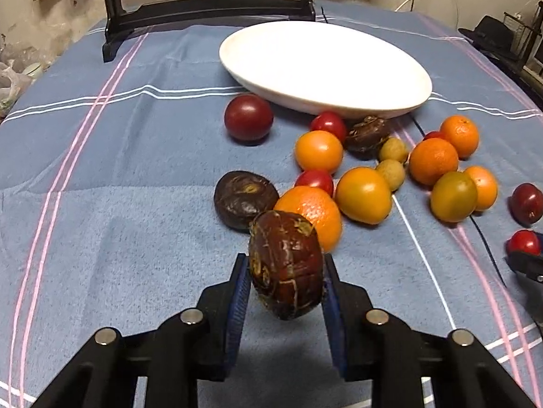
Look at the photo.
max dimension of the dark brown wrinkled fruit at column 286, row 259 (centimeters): 4.3
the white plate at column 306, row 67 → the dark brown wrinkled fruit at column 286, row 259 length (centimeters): 30.7
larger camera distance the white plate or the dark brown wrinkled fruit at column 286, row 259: white plate
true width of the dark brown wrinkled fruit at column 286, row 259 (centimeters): 2.9
